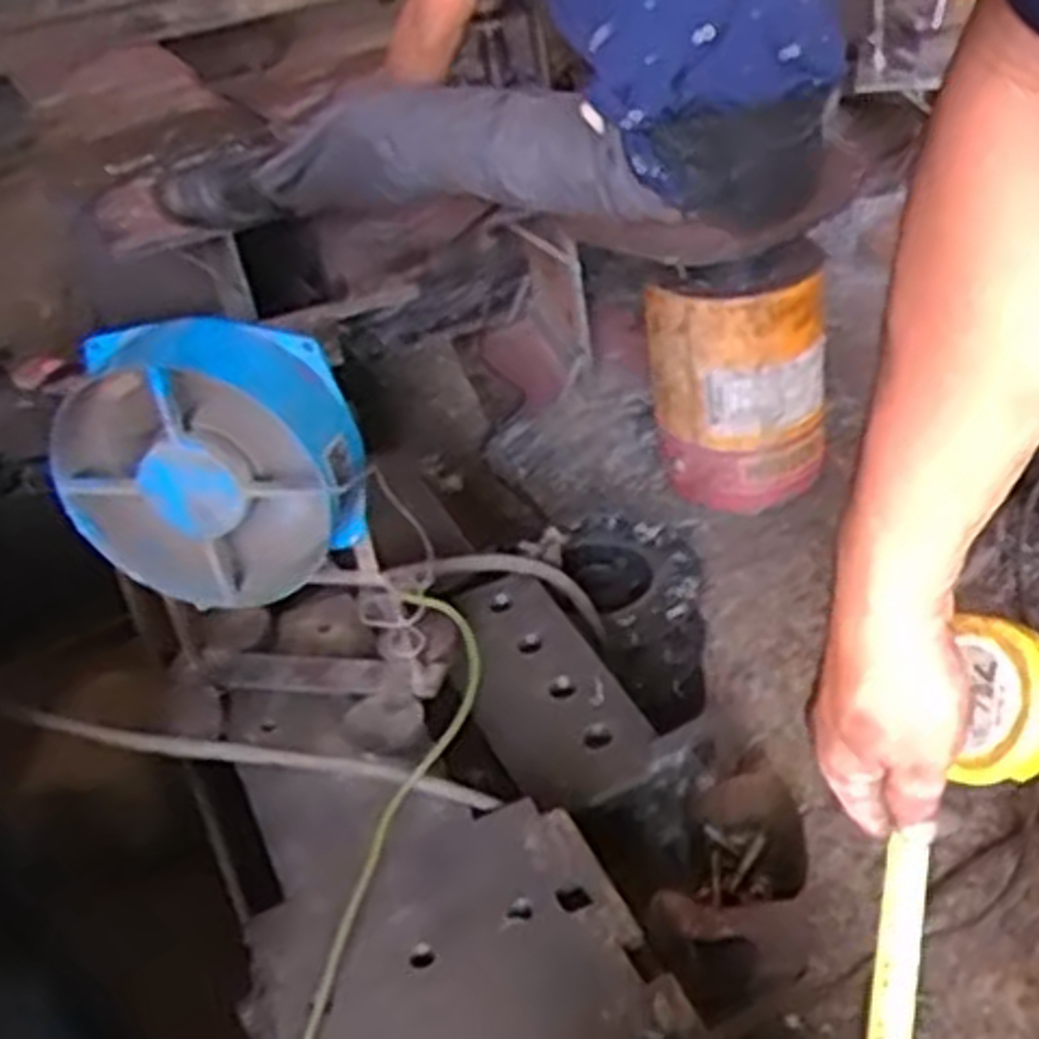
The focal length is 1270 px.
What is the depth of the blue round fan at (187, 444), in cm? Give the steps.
Endpoints: (49, 462), (366, 462)
Real size: about 23.8 cm
Size in the image = 366 - 49 = 317 px
Distance from the camera = focal length * real size / size in the image = 1270 * 23.8 / 317 = 95.4 cm
